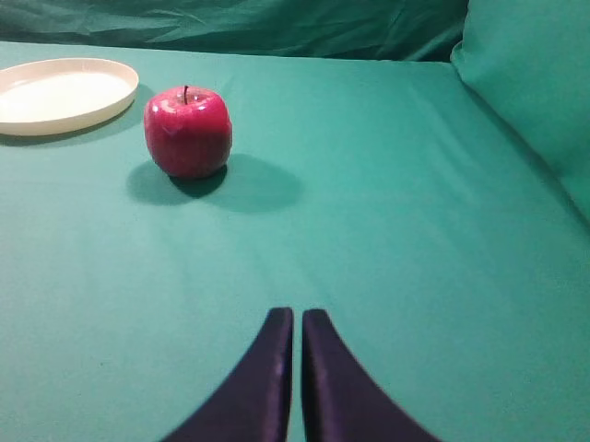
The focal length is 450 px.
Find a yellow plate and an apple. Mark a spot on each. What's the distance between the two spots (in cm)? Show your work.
Yellow plate: at (64, 91), depth ≈ 55.5 cm
Apple: at (187, 131), depth ≈ 37.0 cm
Difference across the image ≈ 20.7 cm
Depth difference = 55.5 - 37.0 = 18.5 cm
Distance = √(difference across the image² + depth difference²) = √(20.7² + 18.5²) = 27.8 cm
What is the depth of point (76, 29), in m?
0.720
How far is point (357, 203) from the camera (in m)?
0.390
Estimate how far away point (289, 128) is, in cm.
49.8
